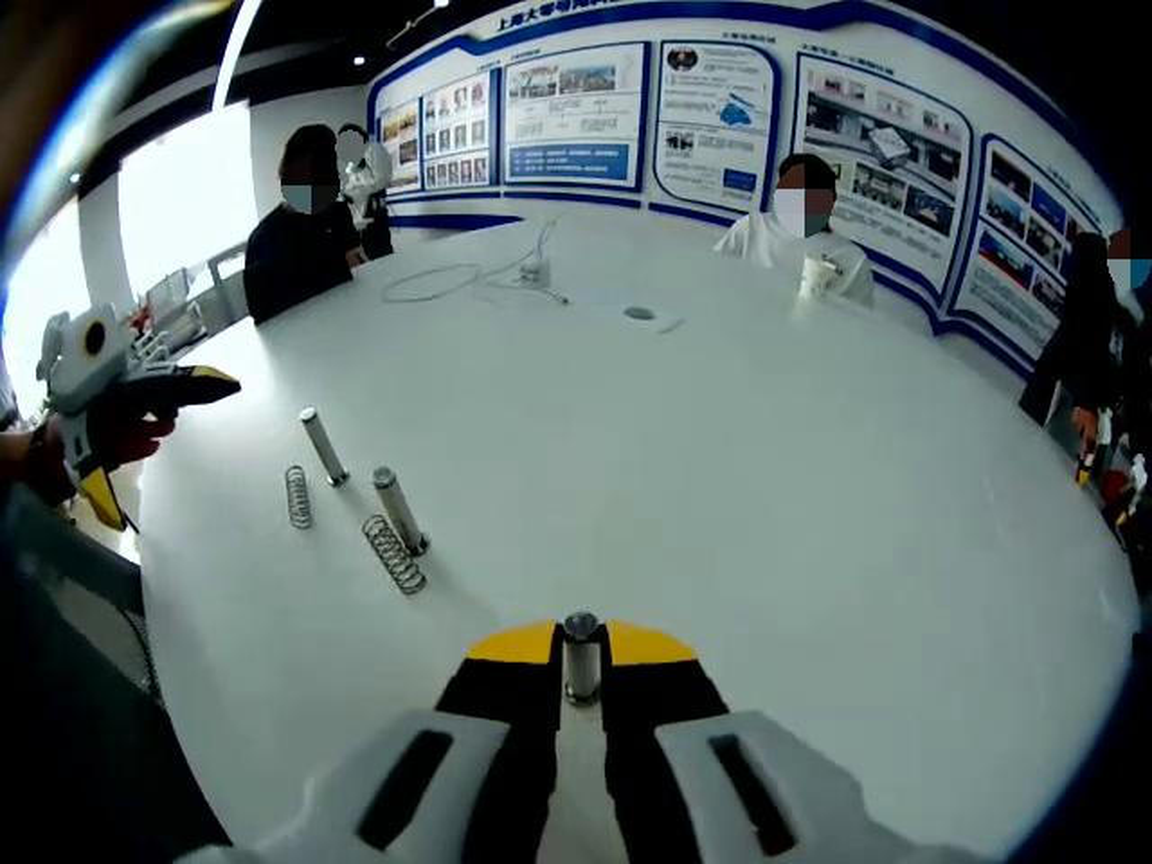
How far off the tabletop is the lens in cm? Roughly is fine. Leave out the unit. 17
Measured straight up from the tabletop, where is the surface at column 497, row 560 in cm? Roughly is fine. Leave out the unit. 0
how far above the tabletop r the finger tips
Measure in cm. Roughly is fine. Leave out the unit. 5
